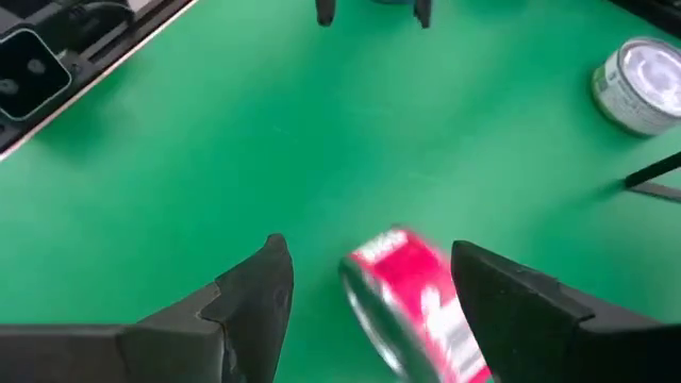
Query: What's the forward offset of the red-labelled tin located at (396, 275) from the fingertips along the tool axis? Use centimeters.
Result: Approx. 3 cm.
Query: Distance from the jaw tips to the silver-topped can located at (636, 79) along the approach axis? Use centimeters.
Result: Approx. 21 cm.
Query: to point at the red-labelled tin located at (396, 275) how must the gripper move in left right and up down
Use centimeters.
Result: Right by 1 cm, down by 3 cm.
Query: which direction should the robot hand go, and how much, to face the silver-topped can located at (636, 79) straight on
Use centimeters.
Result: Right by 24 cm, up by 4 cm.
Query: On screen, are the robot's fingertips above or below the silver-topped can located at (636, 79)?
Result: Below.
